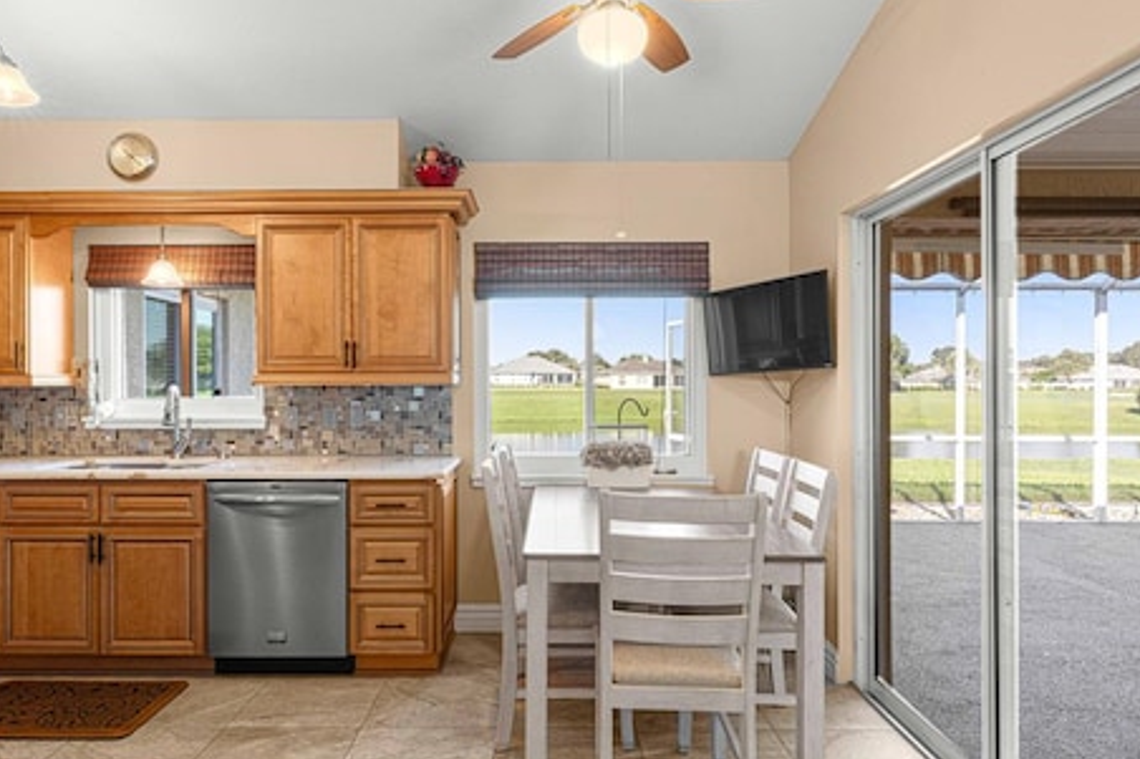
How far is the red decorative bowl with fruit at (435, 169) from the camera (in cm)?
407.0
